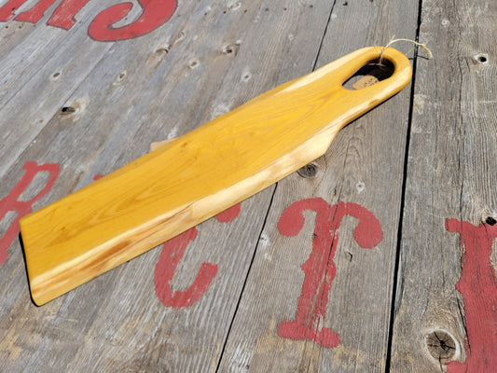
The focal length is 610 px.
### Checking: how far is the hanging hole in handle from my camera right now?
1. 49.7 cm
2. 92.7 cm
2

### what is distance of the yellow wooden serving board to the camera
1. 80.5 cm
2. 42.7 cm
3. 22.6 cm
1

### depth of pixel (161, 31)
1. 108.3 cm
2. 61.1 cm
1

### Tell me how far into the scene the red painted letter at pixel (323, 263) sits, measured from the camera.
1. 73.2 cm
2. 106.4 cm
3. 154.8 cm
1

### Depth reading at the knot in wood at pixel (441, 345)?
1. 103.5 cm
2. 66.7 cm
2

### Let me know the depth of pixel (331, 25).
1. 59.6 cm
2. 34.3 cm
3. 103.3 cm
3

### How far away from the viewer does pixel (482, 89) sit?
1. 88.3 cm
2. 51.6 cm
1

